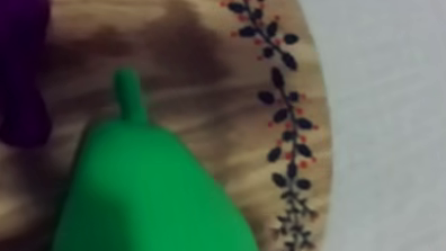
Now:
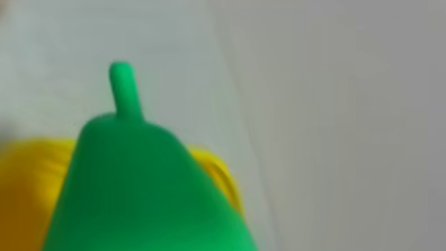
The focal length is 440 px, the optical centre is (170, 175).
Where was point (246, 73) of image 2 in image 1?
out of view
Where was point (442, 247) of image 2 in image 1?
out of view
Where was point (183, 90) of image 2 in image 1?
out of view
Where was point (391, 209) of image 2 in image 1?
out of view
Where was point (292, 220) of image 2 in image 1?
out of view
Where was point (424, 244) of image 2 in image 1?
out of view
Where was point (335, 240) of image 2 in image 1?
out of view
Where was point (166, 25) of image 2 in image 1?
out of view
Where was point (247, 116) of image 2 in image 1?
out of view
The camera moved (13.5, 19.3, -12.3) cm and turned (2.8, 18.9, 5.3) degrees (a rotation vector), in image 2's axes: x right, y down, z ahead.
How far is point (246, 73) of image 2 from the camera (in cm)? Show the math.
In image 1: out of view, so can't triangulate
Depth by eye ~ 47.1 cm
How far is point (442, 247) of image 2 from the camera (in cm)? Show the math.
In image 1: out of view, so can't triangulate
Depth by eye ~ 38.5 cm
